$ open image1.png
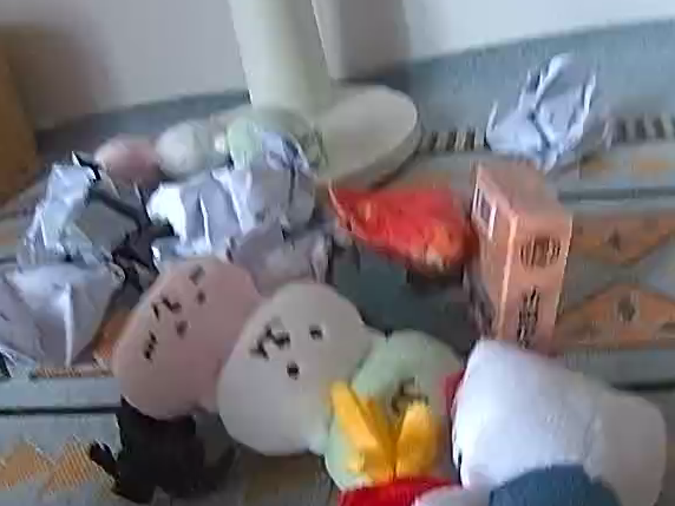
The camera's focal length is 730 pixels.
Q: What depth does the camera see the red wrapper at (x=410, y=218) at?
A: 0.240 m.
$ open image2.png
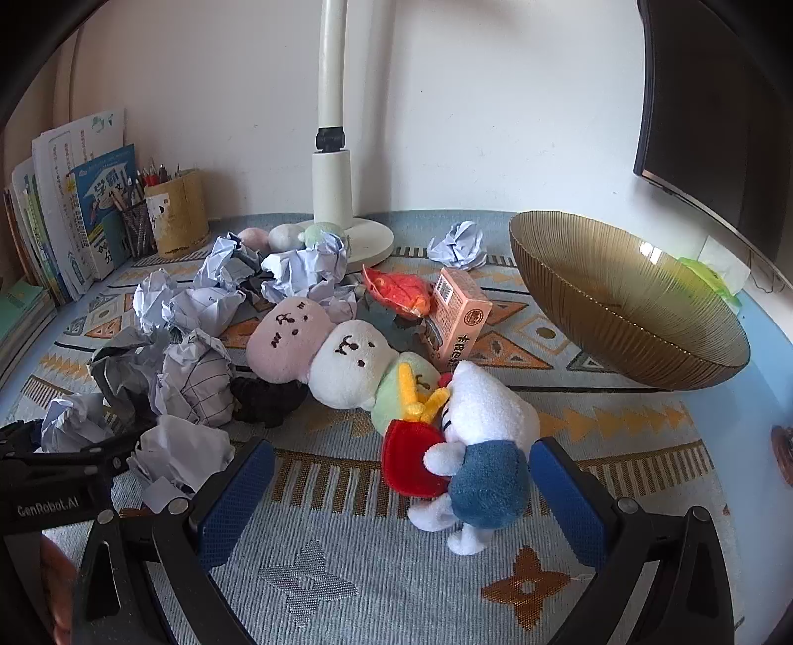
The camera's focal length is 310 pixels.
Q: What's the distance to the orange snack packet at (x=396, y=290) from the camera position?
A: 0.195 m.
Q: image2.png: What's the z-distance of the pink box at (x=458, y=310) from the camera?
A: 0.174 m.
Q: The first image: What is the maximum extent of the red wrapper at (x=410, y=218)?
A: 0.047 m.
